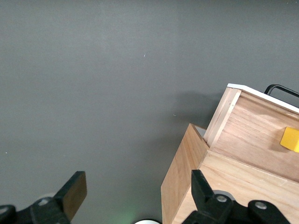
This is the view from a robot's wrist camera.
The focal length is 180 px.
The camera is separated from the block located at (290, 139) by 425 millimetres.
The distance from the camera to the point at (266, 115) is 440 millimetres.
The Euclidean distance from the point at (74, 113) to the block located at (290, 139) measures 603 millimetres.
